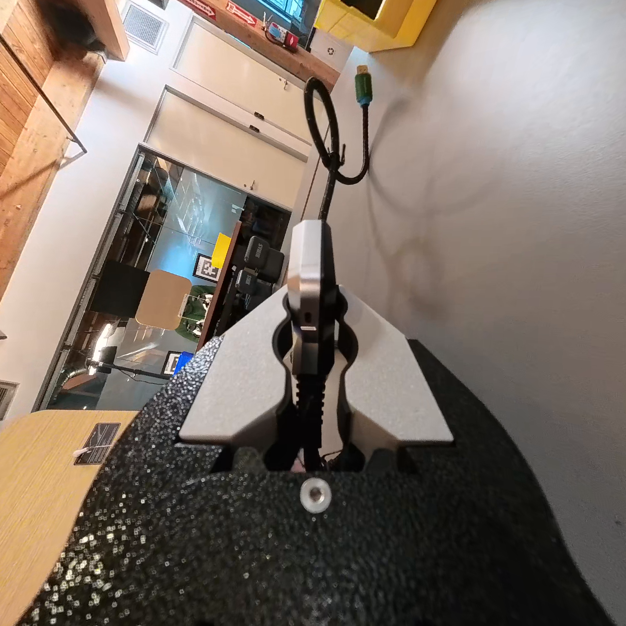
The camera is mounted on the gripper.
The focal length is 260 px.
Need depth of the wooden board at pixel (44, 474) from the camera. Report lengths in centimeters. 39.8 cm
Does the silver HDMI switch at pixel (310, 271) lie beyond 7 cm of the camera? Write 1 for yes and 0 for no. 1
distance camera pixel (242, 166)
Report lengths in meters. 4.059 m
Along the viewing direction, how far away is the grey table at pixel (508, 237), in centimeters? 11.9 cm
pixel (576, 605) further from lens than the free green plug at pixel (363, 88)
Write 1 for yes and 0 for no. 0
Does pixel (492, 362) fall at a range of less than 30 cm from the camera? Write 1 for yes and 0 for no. 1
